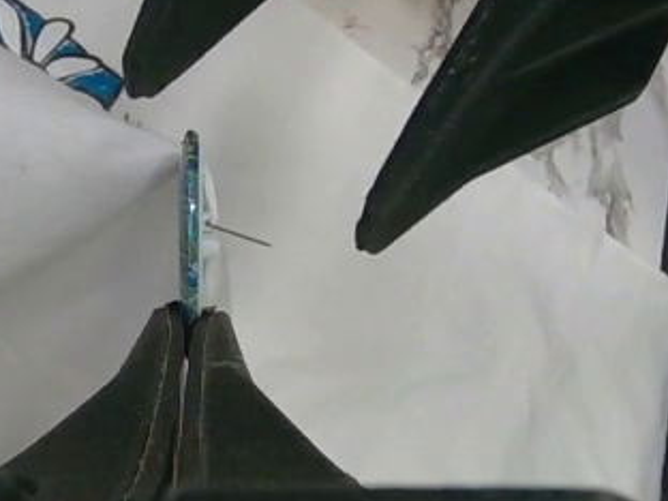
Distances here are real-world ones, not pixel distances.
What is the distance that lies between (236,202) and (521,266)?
0.595 feet

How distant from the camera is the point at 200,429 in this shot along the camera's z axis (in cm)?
9.0

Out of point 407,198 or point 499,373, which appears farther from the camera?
point 499,373

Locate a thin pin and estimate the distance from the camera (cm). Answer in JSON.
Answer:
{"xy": [238, 234], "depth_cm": 36.7}

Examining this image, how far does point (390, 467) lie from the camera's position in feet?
1.231

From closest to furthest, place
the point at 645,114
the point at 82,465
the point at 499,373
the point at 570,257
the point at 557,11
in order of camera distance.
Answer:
the point at 82,465 → the point at 557,11 → the point at 499,373 → the point at 570,257 → the point at 645,114

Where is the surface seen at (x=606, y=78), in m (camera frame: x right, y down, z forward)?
(0.058, -0.037, 0.186)

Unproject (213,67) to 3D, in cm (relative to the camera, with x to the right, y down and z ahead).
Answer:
(-5.8, -8.8, 39.7)

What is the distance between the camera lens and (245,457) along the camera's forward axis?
0.083 meters

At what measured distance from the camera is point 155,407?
96mm

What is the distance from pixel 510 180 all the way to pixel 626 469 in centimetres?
16.9

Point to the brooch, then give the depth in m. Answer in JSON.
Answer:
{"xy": [191, 215], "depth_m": 0.147}

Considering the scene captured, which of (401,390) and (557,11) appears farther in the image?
(401,390)

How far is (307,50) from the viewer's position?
0.440 m

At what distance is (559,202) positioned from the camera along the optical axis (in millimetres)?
523

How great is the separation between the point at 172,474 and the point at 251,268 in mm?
291

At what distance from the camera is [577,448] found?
45.1cm

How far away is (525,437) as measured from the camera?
43.2 cm

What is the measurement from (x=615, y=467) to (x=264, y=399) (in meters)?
0.407
